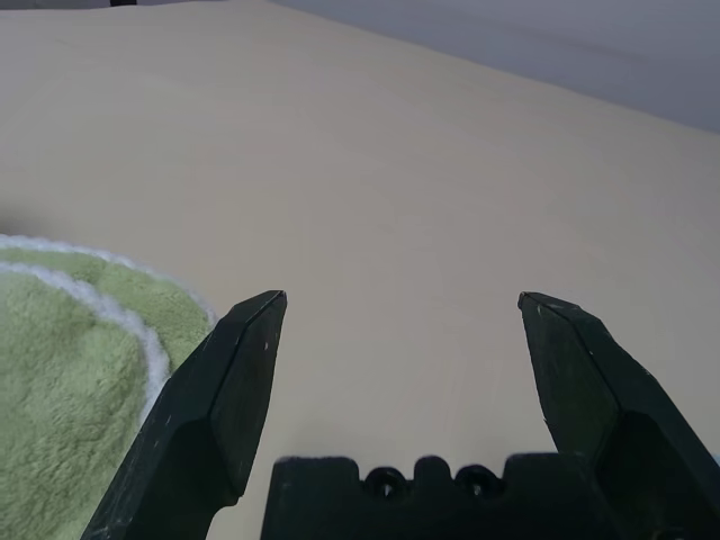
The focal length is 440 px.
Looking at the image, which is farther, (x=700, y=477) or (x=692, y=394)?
(x=692, y=394)

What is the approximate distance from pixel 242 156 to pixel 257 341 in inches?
12.85

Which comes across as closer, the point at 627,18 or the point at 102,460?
the point at 102,460

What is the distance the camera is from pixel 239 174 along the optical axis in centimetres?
36.9

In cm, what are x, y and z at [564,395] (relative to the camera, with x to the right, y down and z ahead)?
(4.6, 2.8, 9.9)

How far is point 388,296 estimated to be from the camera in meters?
0.287

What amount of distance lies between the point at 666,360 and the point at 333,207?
26.2 centimetres

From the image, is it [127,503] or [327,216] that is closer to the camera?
[127,503]

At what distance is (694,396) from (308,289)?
25.1cm

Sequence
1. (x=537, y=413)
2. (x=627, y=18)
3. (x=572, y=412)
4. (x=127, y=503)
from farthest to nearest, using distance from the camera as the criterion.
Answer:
1. (x=627, y=18)
2. (x=537, y=413)
3. (x=572, y=412)
4. (x=127, y=503)

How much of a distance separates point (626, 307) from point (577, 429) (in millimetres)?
297

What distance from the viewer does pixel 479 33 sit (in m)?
0.734

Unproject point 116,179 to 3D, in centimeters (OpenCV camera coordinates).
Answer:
(-17.6, -6.5, 32.4)

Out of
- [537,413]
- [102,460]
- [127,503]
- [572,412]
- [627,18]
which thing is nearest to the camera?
[127,503]

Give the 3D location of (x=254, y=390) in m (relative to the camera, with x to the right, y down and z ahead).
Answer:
(-0.023, 0.028, 0.100)

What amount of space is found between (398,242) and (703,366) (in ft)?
0.745

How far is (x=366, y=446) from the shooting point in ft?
0.653

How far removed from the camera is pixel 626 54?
0.662 meters

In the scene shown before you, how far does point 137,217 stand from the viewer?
29.3 cm

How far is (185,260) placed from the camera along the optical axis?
27.0 cm

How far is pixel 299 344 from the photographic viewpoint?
0.239 metres

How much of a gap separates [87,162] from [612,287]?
1.391 ft

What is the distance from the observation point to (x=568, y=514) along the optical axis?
0.056m
